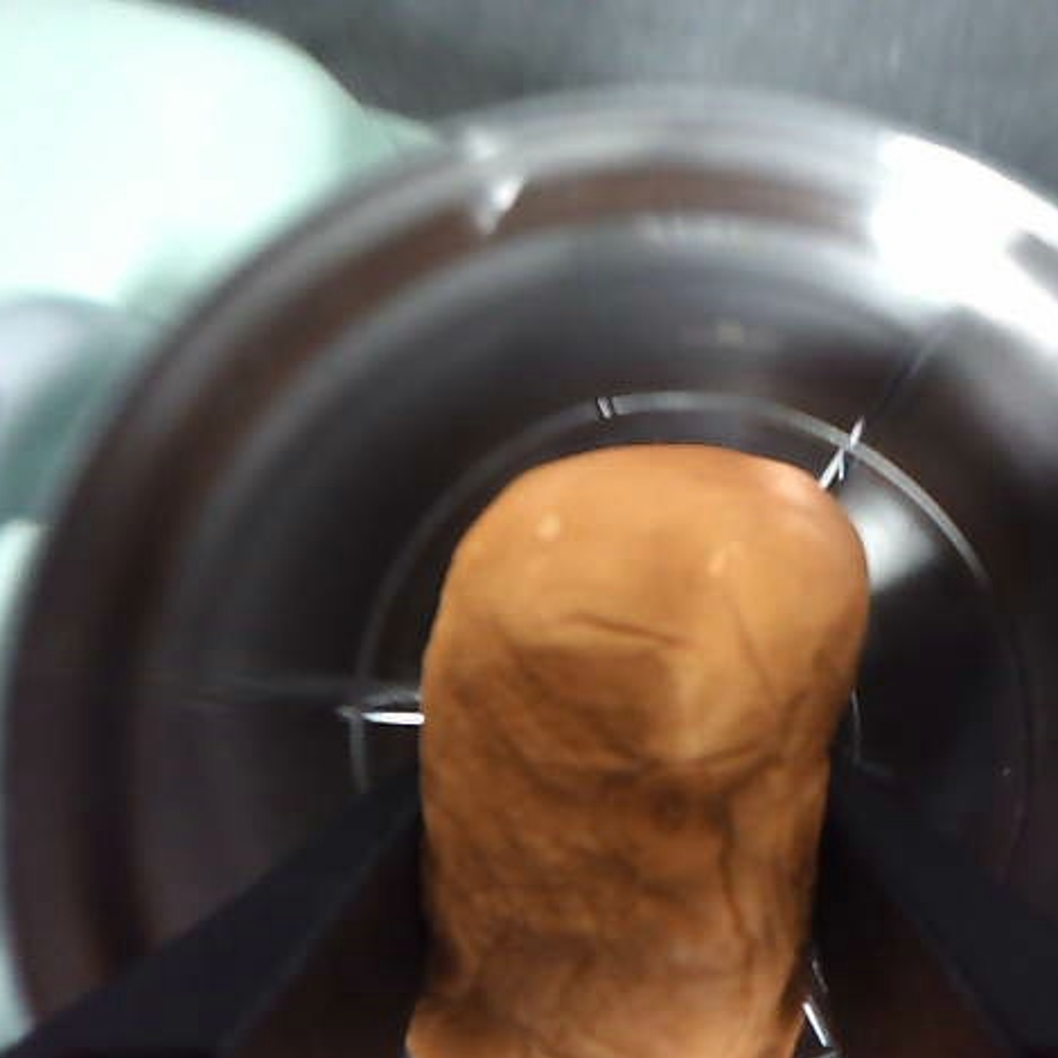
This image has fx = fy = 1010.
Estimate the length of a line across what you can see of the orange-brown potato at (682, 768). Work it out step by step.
Physical size ≈ 4.0 cm
Opposite edges: (420, 758), (828, 774)
Size in the image = sqrt((828 - 420)^2 + (774 - 758)^2) = 408 px
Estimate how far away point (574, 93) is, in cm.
27.1
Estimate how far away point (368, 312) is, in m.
0.15
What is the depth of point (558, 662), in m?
0.09
